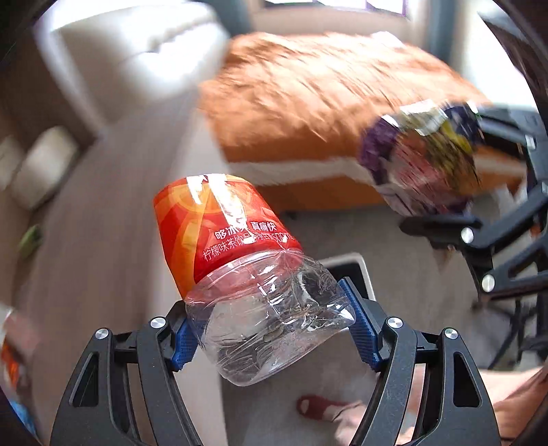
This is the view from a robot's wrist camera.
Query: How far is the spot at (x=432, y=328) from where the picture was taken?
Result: Its depth is about 65.5 centimetres.
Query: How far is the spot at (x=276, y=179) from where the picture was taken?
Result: Its depth is about 65.5 centimetres.
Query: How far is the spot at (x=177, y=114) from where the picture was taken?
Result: Its depth is about 21.0 centimetres.
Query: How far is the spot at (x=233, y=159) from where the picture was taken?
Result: Its depth is about 59.2 centimetres.
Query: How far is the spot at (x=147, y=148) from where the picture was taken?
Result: Its depth is about 18.2 centimetres.
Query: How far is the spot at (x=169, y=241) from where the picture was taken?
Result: Its depth is about 8.7 centimetres.
